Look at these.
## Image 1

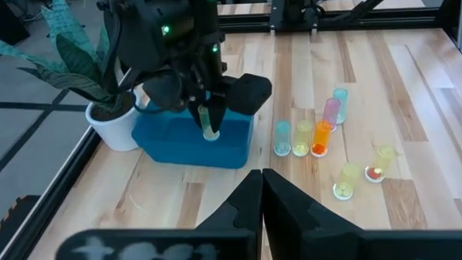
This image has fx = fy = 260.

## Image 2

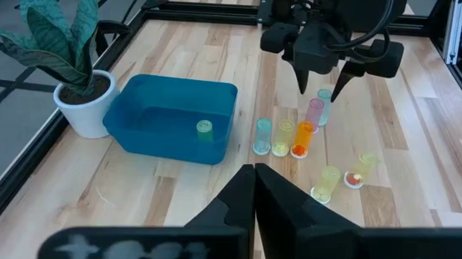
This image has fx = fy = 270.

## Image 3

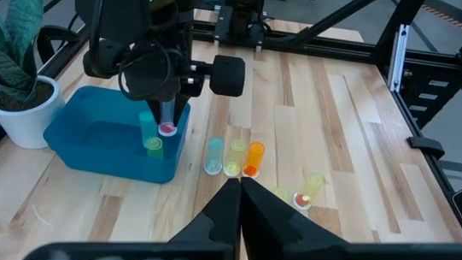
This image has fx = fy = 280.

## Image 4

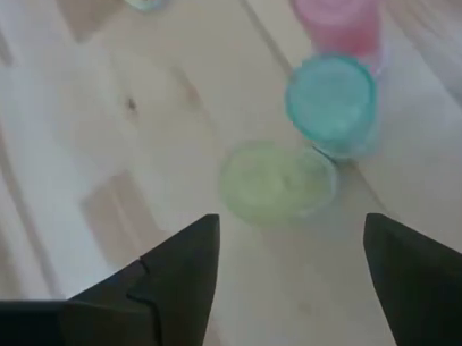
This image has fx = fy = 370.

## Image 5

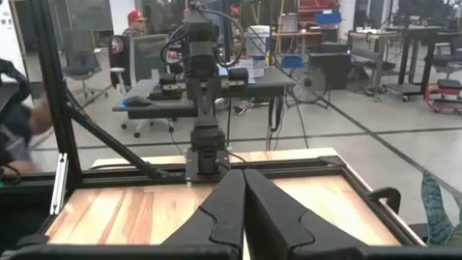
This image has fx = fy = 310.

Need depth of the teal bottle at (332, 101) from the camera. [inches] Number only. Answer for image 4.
3.5
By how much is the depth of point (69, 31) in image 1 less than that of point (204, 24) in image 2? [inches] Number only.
13.3
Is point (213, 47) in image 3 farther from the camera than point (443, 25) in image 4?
Yes.
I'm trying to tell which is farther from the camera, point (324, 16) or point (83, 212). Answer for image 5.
point (324, 16)
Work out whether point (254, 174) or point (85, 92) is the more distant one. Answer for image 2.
point (85, 92)
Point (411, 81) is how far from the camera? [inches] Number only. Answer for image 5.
181.6
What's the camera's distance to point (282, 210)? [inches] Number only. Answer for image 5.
2.9
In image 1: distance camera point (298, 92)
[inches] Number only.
20.5
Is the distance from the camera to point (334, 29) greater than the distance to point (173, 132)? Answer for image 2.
No.
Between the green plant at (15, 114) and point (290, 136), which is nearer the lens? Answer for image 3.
green plant at (15, 114)
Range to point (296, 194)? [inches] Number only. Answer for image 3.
16.5
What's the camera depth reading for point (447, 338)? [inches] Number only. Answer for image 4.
2.6
